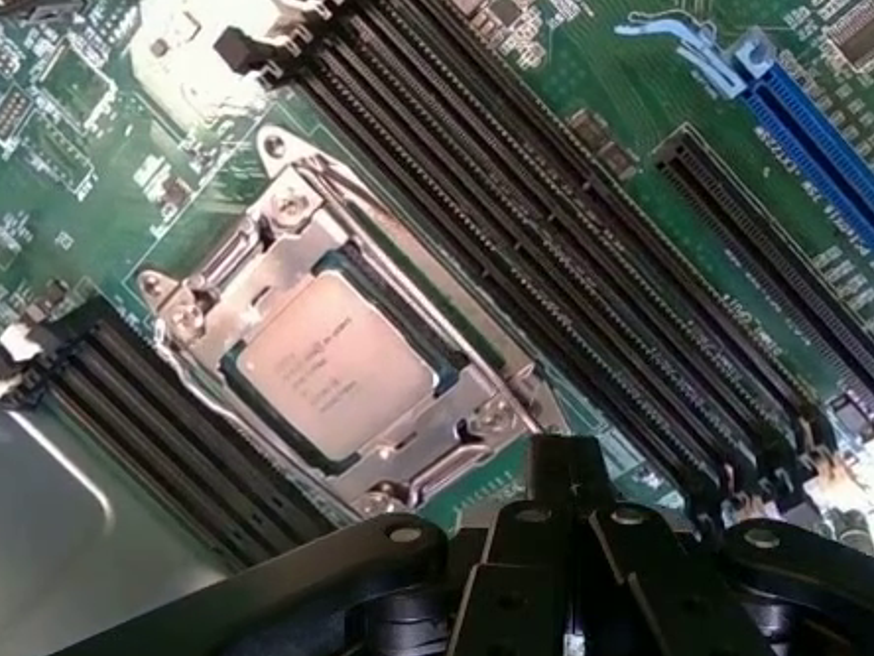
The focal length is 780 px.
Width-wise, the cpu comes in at four centimetres.
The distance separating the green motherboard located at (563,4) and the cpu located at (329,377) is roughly ten centimetres.
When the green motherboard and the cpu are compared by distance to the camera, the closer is the green motherboard.
